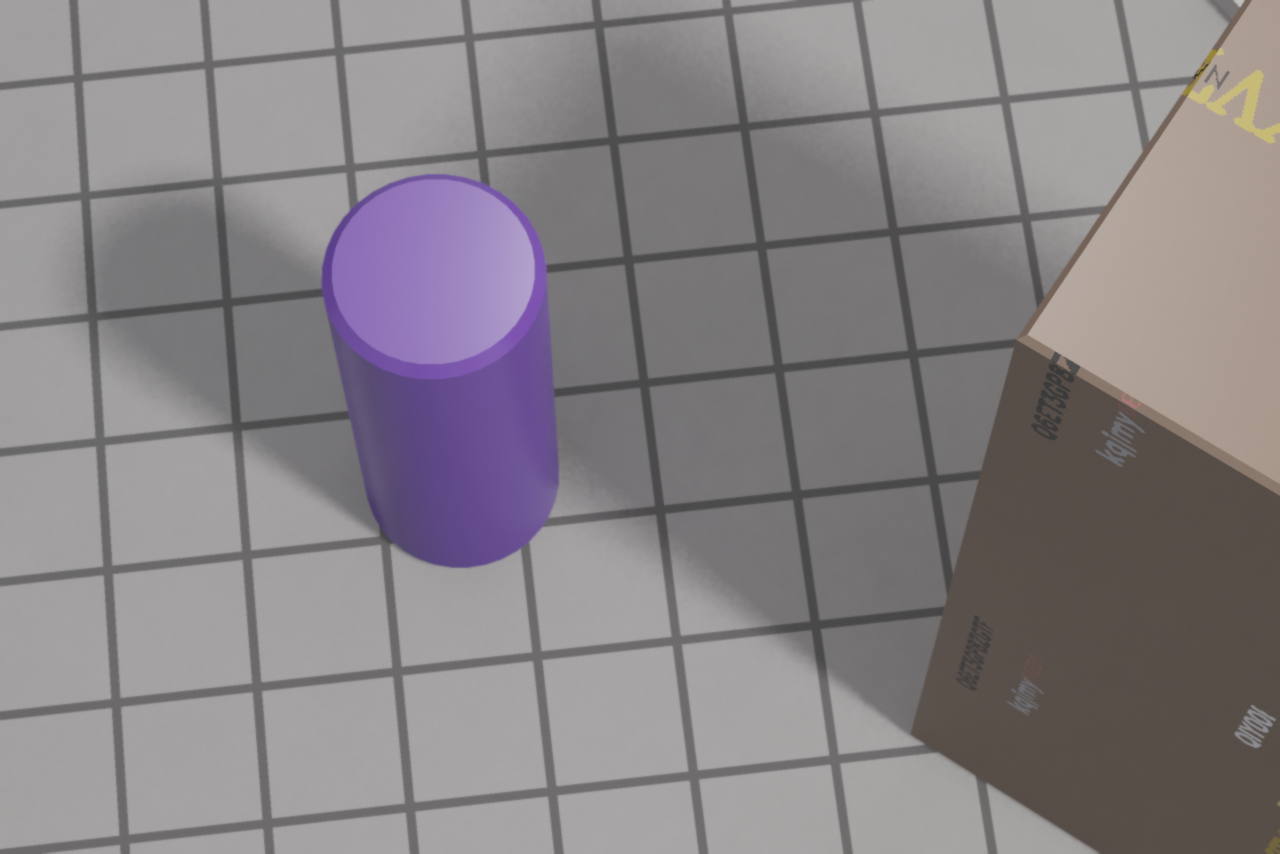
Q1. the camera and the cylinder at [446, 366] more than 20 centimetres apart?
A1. Yes

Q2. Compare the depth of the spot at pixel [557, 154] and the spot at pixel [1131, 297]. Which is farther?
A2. The spot at pixel [557, 154]

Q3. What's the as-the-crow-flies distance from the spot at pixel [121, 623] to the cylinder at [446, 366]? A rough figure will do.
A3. Approx. 9 centimetres

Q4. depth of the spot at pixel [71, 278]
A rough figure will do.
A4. Approx. 52 centimetres

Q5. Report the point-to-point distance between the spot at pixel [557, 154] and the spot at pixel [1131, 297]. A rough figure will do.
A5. Approx. 19 centimetres

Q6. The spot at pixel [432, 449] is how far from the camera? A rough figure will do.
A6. Approx. 45 centimetres

